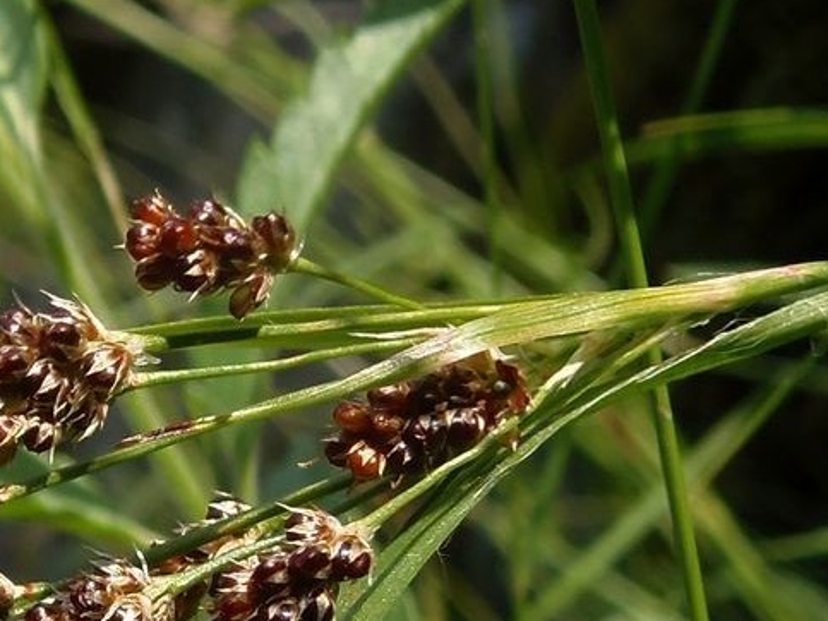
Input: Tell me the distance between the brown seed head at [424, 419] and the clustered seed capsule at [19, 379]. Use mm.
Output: 20 millimeters.
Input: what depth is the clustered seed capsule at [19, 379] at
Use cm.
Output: 13.6 centimeters.
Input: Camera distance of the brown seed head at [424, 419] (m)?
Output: 0.141 meters.
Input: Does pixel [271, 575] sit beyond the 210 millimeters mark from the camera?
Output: Nope.
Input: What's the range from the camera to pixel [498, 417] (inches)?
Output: 5.5 inches.
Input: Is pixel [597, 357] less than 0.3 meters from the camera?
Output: Yep.
